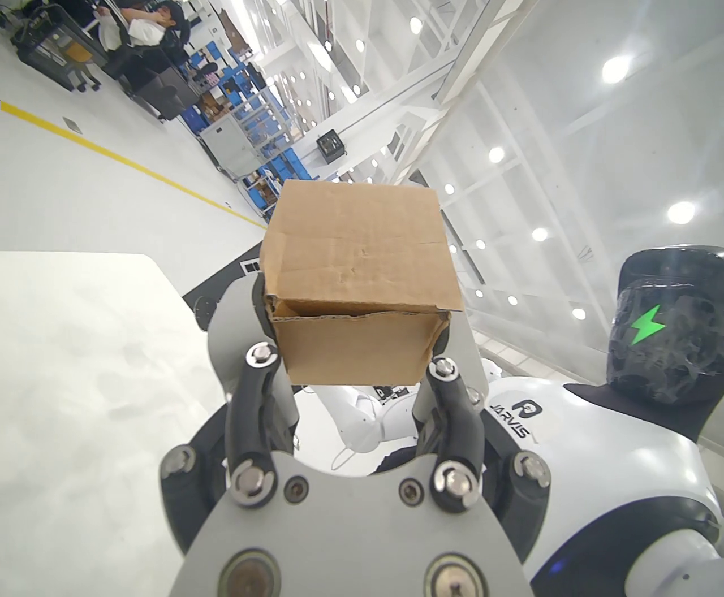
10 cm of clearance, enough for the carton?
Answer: Yes
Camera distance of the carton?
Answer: Roughly 10.6 cm from the viewpoint.
